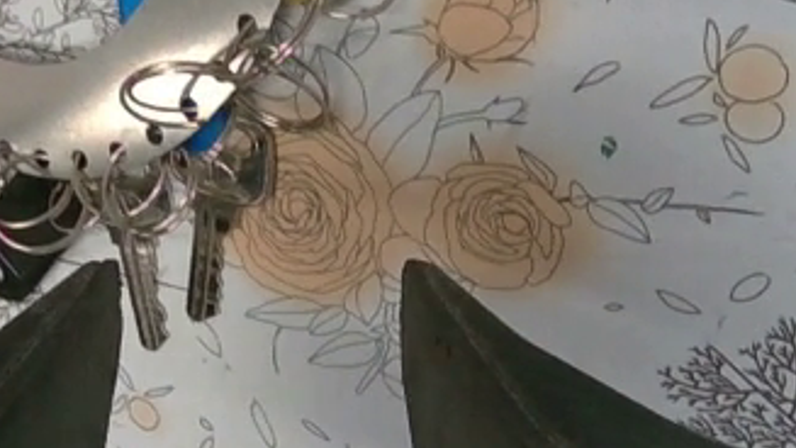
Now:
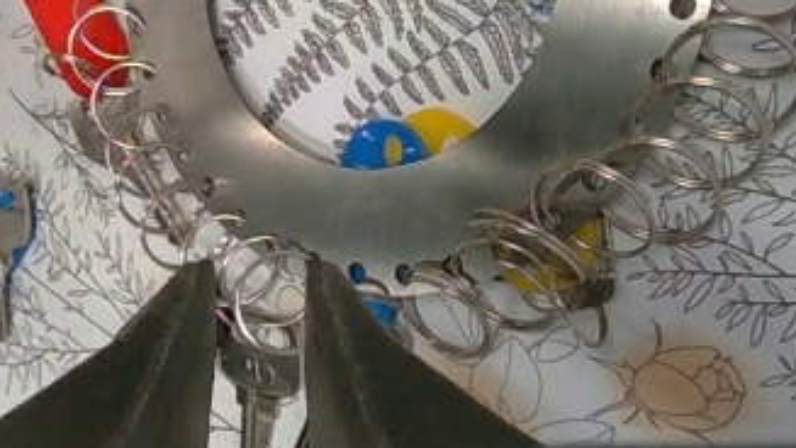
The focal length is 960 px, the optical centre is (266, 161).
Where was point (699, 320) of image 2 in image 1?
out of view
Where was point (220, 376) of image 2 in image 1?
[78, 225]
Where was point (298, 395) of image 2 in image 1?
[153, 208]
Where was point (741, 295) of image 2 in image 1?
out of view
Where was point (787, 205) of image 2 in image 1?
out of view
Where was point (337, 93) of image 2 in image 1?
out of view
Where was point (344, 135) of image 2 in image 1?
out of view
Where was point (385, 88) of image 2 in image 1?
out of view
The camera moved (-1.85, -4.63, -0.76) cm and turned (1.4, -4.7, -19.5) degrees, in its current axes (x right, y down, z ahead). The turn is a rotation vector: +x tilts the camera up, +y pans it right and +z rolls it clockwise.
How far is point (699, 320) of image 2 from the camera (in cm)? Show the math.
In image 1: out of view, so can't triangulate
Estimated depth ≈ 17.2 cm
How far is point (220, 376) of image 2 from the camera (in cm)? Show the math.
In image 1: (78, 225)
Lens distortion: small
With the camera's turn undone = (78, 225) rotated by (-1.4, 4.7, 19.5) degrees = (143, 195)
Parallax in y = 195 - 376 = -181 px
Pixels from centre = 195 - 161 = 34 px
Depth = (focal length * move down - pixels from centre * move ahead) / parallax = (960 * (-4.63) - 34 * (-0.76)) / (-181) = (-4444.8 - (-25.84)) / (-181) = -4418.96 / (-181) = 24.4 cm
